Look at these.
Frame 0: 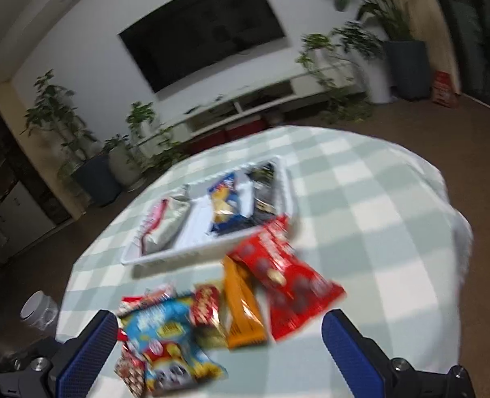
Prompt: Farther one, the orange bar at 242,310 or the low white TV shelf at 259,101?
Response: the low white TV shelf

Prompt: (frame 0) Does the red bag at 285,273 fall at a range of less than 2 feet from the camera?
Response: yes

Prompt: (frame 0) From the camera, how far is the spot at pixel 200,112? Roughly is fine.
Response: 7 feet

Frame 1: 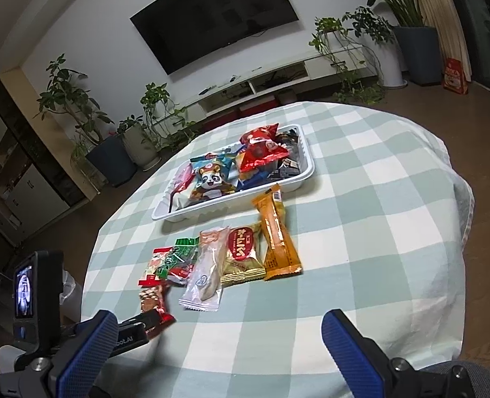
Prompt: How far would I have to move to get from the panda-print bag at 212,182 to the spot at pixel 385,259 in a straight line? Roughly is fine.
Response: 1 foot

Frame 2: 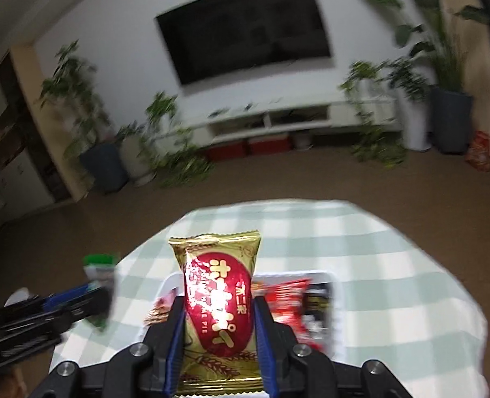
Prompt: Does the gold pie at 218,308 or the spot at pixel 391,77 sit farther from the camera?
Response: the spot at pixel 391,77

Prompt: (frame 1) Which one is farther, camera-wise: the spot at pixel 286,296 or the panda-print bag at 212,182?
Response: the panda-print bag at 212,182

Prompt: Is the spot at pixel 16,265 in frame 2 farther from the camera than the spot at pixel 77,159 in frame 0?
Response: no

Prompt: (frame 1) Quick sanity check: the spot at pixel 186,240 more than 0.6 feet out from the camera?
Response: yes

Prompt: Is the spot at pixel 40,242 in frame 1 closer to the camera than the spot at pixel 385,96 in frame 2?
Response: no

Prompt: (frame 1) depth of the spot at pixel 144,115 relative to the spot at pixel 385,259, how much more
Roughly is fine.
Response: 7 feet

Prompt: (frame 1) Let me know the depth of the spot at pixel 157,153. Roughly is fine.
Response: 8 feet

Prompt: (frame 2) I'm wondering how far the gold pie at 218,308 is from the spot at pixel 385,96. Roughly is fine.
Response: 7 feet

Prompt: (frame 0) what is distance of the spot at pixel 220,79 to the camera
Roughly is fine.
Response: 7 feet

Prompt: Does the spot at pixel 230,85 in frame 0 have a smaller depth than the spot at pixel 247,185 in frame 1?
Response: no

